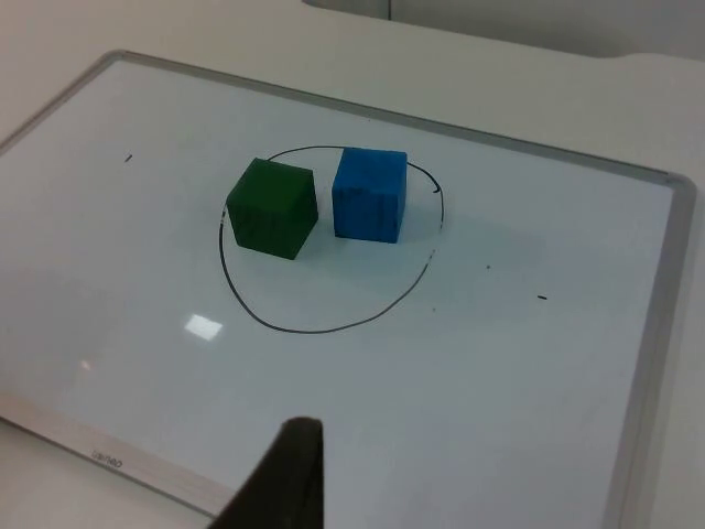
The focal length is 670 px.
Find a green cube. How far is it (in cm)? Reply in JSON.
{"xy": [272, 208], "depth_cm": 47.4}
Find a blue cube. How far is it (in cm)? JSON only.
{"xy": [370, 176], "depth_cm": 48.0}
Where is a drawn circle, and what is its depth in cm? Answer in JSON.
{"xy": [342, 283], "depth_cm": 49.1}
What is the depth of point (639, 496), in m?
0.38
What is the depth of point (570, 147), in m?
0.59
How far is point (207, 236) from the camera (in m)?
0.53
